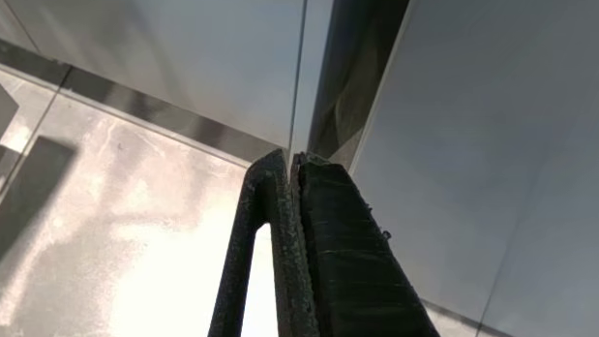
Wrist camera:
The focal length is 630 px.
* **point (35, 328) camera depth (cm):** 71
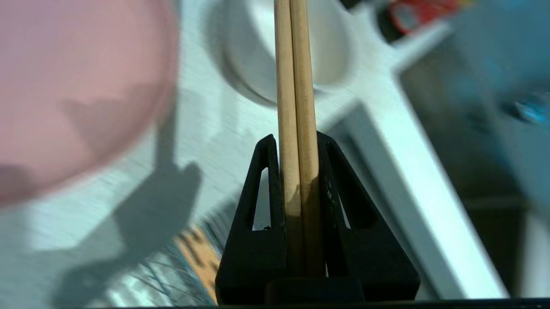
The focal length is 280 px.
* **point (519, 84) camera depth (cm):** 72
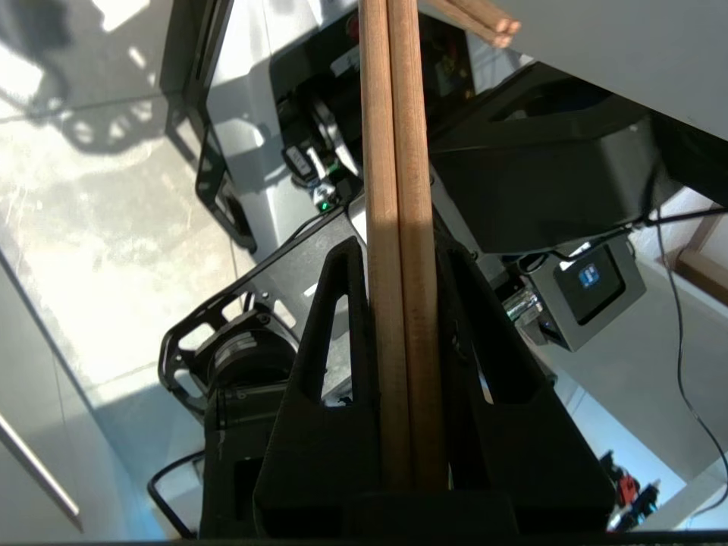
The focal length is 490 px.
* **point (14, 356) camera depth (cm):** 65
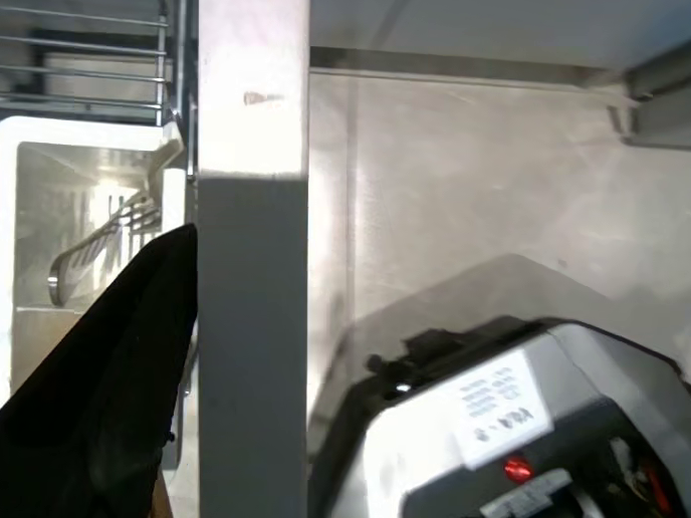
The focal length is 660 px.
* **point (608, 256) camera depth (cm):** 98
